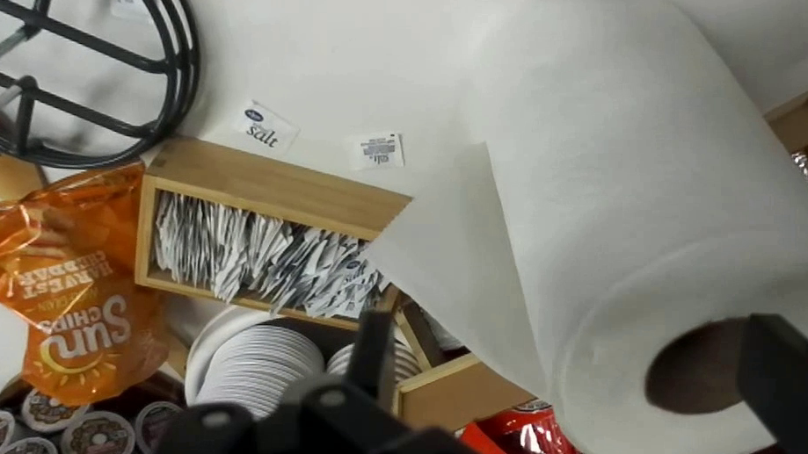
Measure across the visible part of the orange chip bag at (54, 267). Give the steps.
True size ≈ 14.7 cm
Endpoints: (31, 193), (97, 399)
Apparent size = √((97 − 31)² + (399 − 193)²) = 216 px
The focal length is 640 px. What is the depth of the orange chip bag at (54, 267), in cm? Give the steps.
Depth = focal length × true size ÷ apparent size = 640 × 14.7 ÷ 216 = 43.6 cm
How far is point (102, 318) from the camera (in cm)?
44.4
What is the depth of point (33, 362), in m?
0.434
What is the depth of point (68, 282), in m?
0.432
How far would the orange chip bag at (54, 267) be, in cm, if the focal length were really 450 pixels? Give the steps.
Depth = focal length × true size ÷ apparent size = 450 × 14.7 ÷ 216 = 30.6 cm
